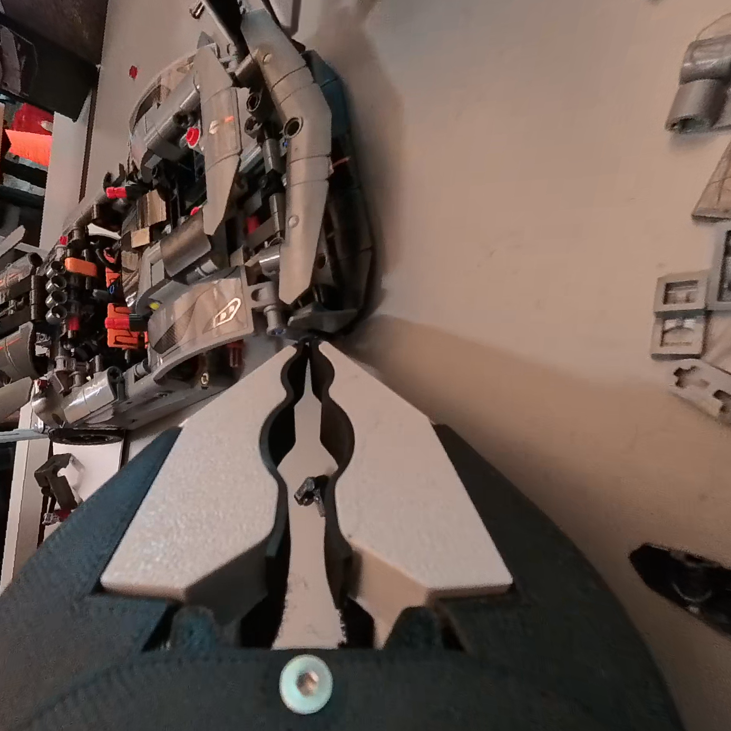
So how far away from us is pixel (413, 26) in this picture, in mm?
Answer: 151
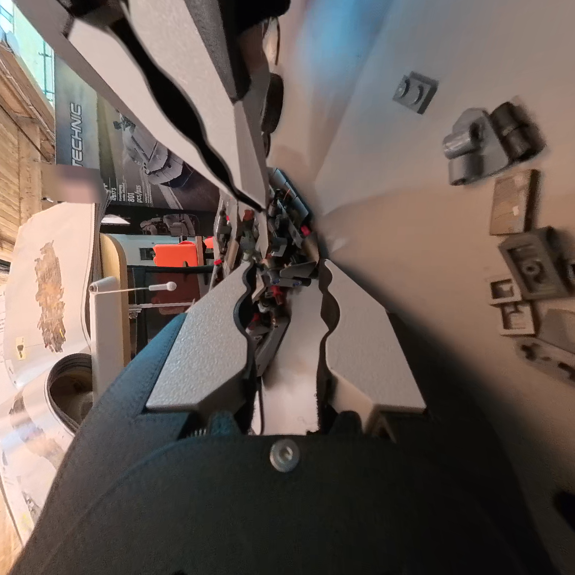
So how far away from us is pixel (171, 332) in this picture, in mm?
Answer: 84
